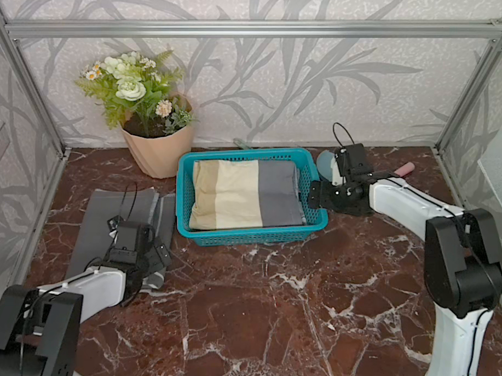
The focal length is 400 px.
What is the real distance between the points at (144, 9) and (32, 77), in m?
0.366
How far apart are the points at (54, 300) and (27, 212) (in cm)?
71.5
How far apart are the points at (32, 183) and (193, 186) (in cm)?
48.2
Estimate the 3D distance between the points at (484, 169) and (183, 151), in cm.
72.2
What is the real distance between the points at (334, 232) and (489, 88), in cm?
56.2
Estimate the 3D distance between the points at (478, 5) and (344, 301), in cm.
75.9
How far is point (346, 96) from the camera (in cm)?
114.8
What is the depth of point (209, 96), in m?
1.143
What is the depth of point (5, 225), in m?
1.004
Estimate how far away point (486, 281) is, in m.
0.551
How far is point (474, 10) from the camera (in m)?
0.954
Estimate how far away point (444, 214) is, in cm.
58.4
